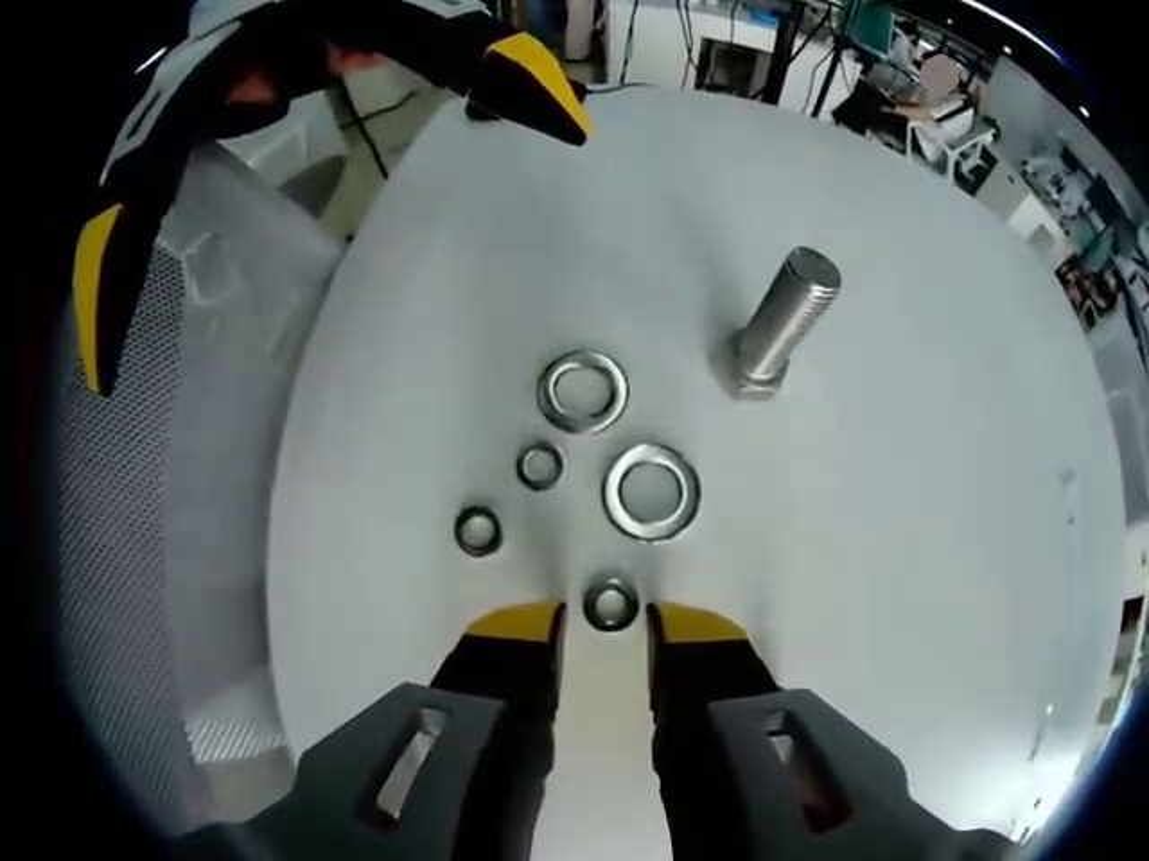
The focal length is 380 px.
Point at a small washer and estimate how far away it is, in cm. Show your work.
Location: (584, 359)
Opposite edges: (537, 391), (627, 391)
Span in the image = 627 - 537 = 90 px
Physical span ≈ 3.6 cm
Depth = focal length * physical span / span in the image = 380 * 3.6 / 90 = 15.2 cm
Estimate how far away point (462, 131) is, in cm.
23.7
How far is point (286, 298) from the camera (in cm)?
16.1
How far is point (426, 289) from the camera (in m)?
0.17
